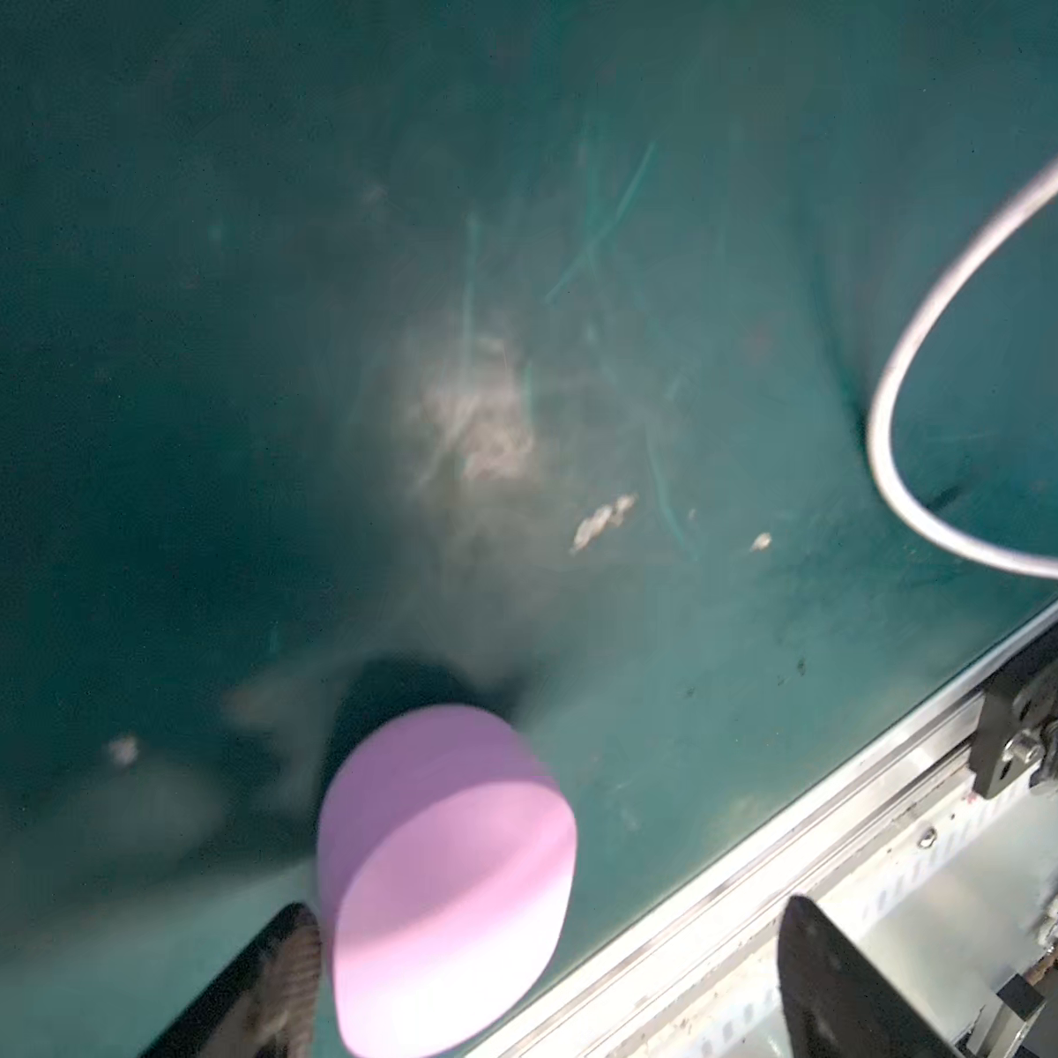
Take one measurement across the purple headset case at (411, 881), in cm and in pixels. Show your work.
Actual size ≈ 4.1 cm
Opposite edges: (316, 881), (571, 881)
Apparent size = 571 - 316 = 255 px
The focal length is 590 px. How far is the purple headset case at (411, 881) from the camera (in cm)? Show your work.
Distance = focal length * actual size / apparent size = 590 * 4.1 / 255 = 9.5 cm
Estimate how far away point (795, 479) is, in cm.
12.3
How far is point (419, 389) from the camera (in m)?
0.080
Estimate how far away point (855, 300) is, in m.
0.110
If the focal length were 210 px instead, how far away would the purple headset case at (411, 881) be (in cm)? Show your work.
Distance = focal length * actual size / apparent size = 210 * 4.1 / 255 = 3.4 cm
